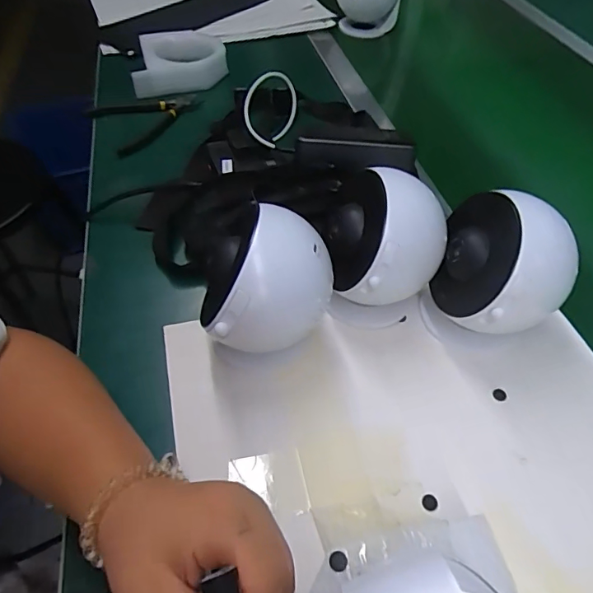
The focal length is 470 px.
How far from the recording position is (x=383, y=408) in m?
0.365

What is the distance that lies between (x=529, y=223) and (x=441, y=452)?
175 mm

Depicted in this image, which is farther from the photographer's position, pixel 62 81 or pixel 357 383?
pixel 62 81

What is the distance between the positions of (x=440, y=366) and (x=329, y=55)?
2.140 ft

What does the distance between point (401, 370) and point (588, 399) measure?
0.143 m

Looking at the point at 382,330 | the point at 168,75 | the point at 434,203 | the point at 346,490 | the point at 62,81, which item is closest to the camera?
the point at 346,490

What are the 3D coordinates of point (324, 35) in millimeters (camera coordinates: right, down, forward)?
(49, -452, 809)

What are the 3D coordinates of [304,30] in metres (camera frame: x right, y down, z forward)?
(0.014, -0.466, 0.818)

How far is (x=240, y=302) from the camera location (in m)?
0.300

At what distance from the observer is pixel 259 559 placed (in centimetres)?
19.0

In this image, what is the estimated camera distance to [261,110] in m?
0.632

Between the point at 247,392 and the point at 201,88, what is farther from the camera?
the point at 201,88

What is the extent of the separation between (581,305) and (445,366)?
950 mm

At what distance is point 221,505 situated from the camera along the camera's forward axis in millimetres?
206

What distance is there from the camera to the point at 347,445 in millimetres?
341

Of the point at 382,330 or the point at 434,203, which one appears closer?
the point at 434,203

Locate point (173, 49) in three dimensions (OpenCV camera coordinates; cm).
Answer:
(-17.7, -35.5, 66.7)

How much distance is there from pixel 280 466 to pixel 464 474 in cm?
13.0

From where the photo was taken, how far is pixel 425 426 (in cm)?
35.8

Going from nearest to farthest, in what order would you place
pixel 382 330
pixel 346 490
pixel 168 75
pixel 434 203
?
pixel 346 490, pixel 434 203, pixel 382 330, pixel 168 75

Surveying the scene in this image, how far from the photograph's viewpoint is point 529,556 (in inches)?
11.57

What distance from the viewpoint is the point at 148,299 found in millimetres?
444

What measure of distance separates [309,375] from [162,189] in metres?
0.265
